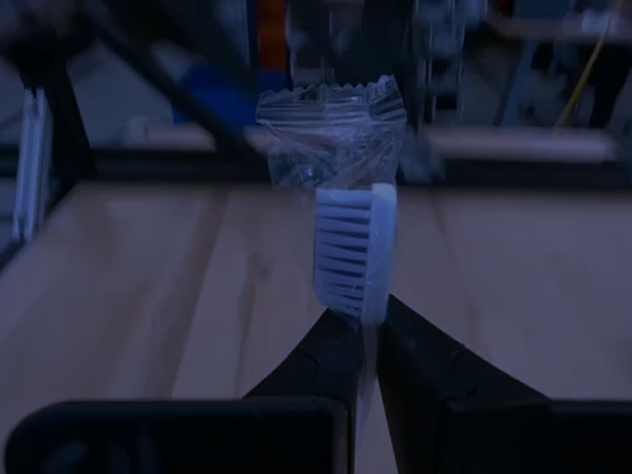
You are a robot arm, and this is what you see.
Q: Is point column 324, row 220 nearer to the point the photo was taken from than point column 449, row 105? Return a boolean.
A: True
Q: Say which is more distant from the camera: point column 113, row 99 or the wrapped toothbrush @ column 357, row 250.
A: point column 113, row 99
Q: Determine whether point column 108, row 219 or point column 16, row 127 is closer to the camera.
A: point column 108, row 219
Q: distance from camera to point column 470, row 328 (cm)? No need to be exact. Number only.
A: 35
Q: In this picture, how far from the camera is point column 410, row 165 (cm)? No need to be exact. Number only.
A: 51
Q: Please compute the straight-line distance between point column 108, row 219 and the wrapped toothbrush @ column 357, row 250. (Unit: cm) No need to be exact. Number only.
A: 43
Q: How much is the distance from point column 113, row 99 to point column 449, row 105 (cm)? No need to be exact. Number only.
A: 220
